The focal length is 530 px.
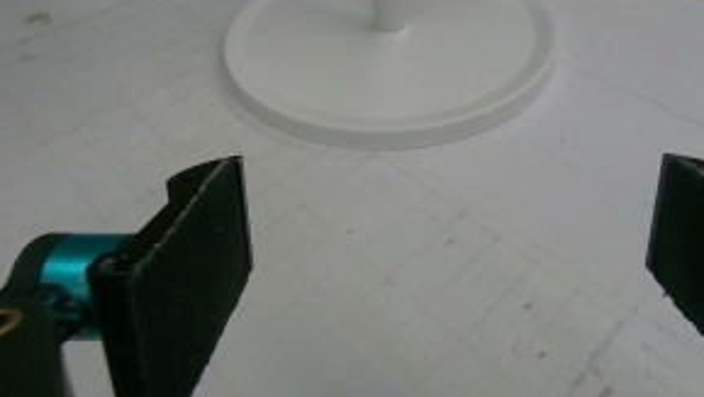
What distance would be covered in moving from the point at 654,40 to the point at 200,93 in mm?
280

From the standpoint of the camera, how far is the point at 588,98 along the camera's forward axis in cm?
28.0

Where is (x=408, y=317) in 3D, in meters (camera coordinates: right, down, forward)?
(0.022, 0.045, 0.205)

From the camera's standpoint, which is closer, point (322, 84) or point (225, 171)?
point (225, 171)

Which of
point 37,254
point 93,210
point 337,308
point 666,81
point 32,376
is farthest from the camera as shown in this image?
point 666,81

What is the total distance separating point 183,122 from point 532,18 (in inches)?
8.70

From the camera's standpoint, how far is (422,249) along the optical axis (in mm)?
225

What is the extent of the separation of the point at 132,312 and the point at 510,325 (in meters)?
0.161

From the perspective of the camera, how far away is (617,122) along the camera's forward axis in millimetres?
265

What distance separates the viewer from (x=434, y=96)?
0.278 metres

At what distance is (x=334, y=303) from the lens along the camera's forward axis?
0.698 feet

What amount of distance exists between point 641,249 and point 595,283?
0.028m

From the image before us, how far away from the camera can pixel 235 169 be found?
96 millimetres

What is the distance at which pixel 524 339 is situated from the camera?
193 millimetres

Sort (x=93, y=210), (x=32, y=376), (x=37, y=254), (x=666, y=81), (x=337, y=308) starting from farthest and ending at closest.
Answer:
1. (x=666, y=81)
2. (x=93, y=210)
3. (x=337, y=308)
4. (x=37, y=254)
5. (x=32, y=376)

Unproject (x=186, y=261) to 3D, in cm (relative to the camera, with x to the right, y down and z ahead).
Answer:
(-2.3, 0.9, 7.8)

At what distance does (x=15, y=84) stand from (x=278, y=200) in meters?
0.209

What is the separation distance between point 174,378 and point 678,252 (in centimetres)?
8.5

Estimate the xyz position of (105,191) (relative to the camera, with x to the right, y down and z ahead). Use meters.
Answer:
(-0.119, -0.004, 0.268)

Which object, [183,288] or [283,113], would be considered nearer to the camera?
[183,288]

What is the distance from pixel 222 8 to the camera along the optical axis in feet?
1.263

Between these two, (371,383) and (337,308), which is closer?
(371,383)

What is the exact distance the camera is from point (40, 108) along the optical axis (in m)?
0.320
